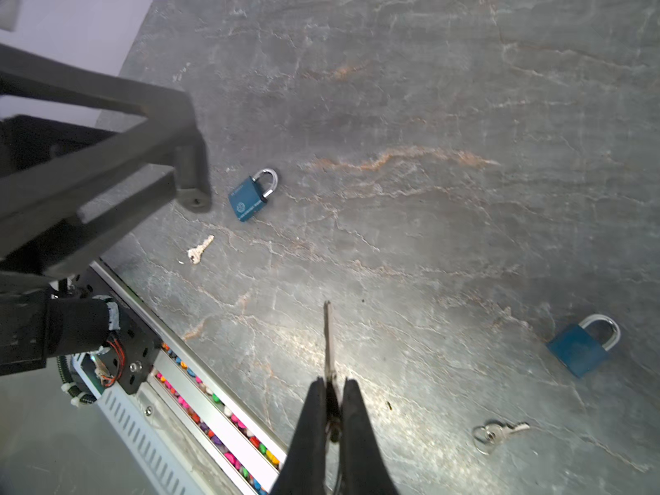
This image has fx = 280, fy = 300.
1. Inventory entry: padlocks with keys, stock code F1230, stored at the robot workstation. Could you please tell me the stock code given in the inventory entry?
The stock code is F1230.
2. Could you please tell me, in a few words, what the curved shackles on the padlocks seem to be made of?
Shiny, silver-coloured metal
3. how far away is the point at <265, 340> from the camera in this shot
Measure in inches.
11.5
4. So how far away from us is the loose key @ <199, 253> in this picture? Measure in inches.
13.4
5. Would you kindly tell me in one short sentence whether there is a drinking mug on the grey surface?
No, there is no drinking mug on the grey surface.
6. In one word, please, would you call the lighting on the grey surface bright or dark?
Bright
